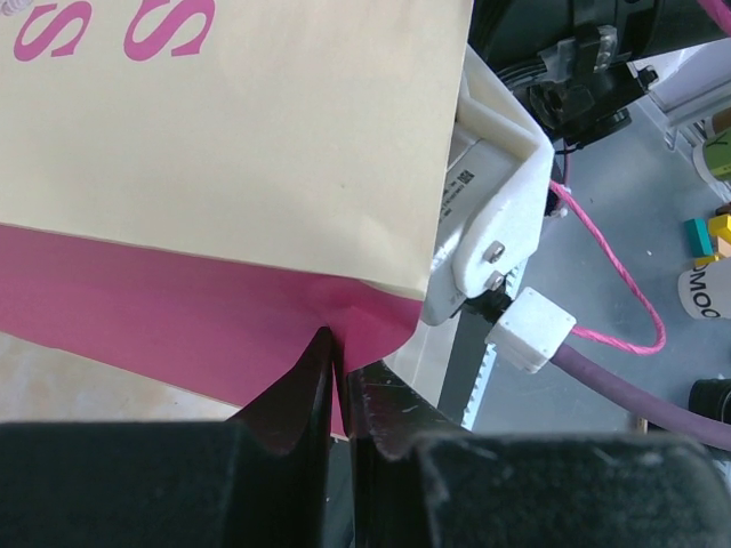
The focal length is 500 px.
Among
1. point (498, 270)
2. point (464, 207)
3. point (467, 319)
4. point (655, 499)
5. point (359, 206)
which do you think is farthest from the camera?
point (467, 319)

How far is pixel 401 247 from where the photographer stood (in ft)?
0.307

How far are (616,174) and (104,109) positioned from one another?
24.90 inches

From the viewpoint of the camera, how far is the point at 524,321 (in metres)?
0.149

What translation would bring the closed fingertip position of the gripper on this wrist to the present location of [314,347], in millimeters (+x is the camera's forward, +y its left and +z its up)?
(-28, 5, 1)

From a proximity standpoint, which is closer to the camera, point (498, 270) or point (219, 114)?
point (219, 114)

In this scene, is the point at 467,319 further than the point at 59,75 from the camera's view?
Yes

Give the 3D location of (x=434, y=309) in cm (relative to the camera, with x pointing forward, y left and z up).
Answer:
(13.6, -1.9, -1.0)

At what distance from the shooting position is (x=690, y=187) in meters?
0.719

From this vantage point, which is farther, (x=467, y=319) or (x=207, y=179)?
(x=467, y=319)

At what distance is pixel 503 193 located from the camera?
0.384ft

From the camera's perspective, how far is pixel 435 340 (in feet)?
1.338

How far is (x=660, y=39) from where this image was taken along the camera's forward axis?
0.541ft

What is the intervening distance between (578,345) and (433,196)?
465 millimetres

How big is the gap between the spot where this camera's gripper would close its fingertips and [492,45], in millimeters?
105

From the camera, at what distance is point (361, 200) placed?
0.096m

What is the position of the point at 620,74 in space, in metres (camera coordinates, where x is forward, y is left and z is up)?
(0.386, -0.196, 0.153)

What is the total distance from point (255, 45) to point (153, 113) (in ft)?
0.092

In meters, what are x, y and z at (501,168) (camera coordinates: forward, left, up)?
(0.119, -0.032, 0.025)

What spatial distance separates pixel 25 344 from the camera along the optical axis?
260 mm

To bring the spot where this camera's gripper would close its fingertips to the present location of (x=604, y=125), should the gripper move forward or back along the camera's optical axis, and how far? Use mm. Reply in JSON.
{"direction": "forward", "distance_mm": 270}

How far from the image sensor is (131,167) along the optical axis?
10.9 centimetres

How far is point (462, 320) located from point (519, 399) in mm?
91

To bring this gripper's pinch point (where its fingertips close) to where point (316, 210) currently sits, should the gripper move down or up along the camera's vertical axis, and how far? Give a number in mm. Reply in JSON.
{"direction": "up", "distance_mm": 32}

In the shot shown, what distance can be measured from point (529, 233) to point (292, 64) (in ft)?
0.258

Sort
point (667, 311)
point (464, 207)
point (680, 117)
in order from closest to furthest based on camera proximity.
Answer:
point (464, 207)
point (667, 311)
point (680, 117)

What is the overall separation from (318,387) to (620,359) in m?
0.527
